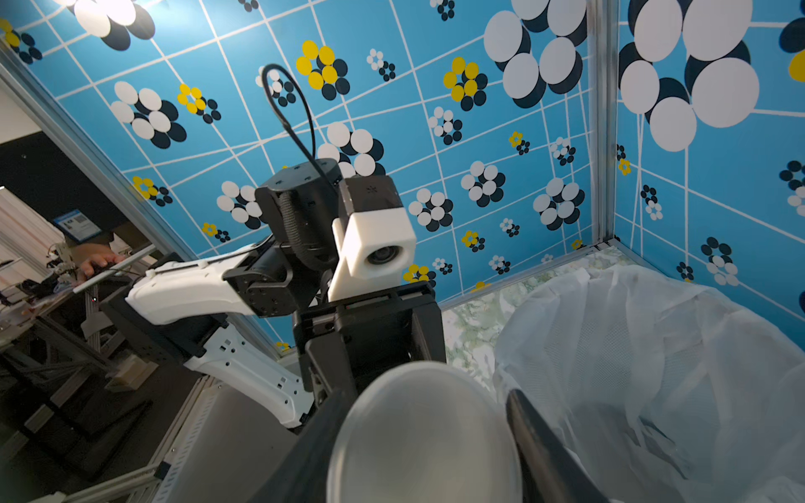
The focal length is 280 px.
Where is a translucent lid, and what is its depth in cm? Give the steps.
Pixel: (426, 446)
Opposite edges: (339, 432), (510, 432)
Size in the image = 510 - 339 = 171 px
True size ~ 4.6 cm
Distance = focal length * true size / size in the image = 280 * 4.6 / 171 = 7.5 cm
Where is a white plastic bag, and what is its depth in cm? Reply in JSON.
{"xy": [660, 378], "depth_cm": 35.4}
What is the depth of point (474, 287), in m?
0.827
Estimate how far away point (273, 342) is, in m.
0.802
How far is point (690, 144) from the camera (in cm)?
47.6
